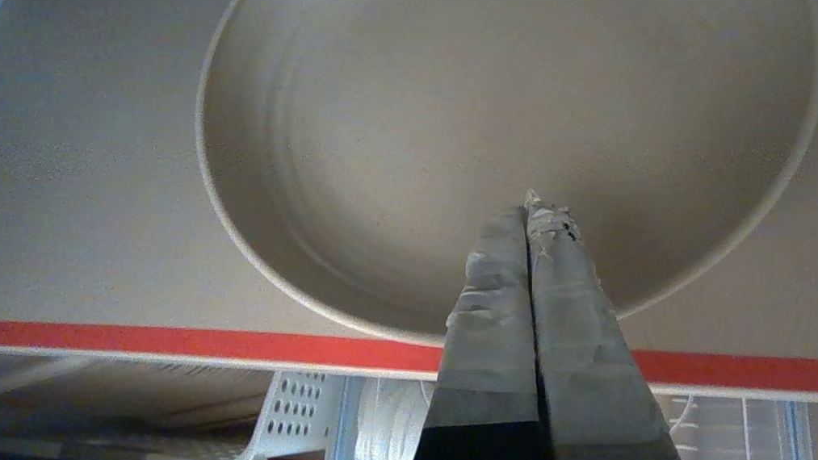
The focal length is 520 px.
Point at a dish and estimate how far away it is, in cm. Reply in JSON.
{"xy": [464, 101], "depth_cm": 20.2}
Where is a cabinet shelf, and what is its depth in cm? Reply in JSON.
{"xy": [165, 341], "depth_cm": 18.6}
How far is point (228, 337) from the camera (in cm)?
18.2
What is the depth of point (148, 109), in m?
0.227
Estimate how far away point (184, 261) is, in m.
0.197
